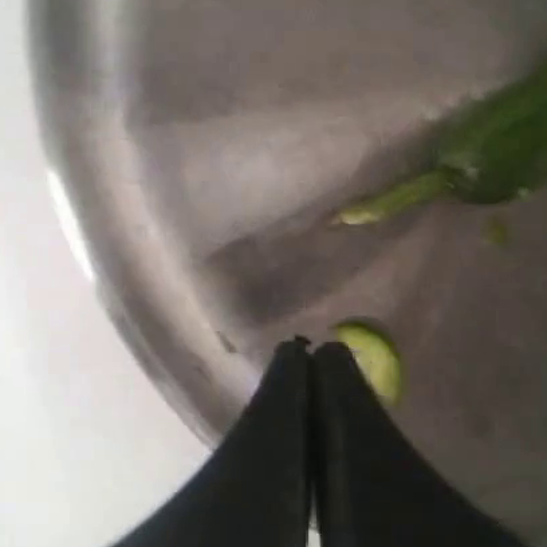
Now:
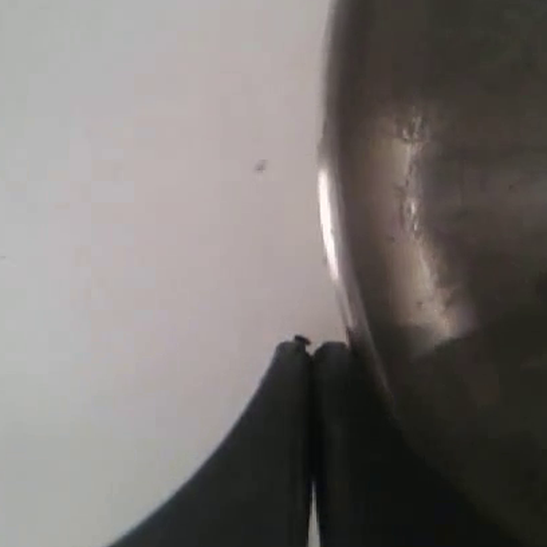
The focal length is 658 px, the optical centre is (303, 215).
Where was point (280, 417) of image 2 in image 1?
on the gripper
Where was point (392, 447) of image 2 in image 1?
on the gripper
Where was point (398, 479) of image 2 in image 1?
on the gripper
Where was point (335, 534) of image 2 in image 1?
on the gripper
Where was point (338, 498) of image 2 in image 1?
on the gripper
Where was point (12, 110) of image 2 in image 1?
out of view
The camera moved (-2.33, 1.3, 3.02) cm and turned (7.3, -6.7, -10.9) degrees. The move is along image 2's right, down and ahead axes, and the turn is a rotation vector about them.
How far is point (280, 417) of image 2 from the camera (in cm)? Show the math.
Match in image 1: it moves with the camera, so can't triangulate
Depth: about 8.9 cm
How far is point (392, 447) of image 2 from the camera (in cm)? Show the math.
Match in image 1: it moves with the camera, so can't triangulate
Depth: about 8.2 cm
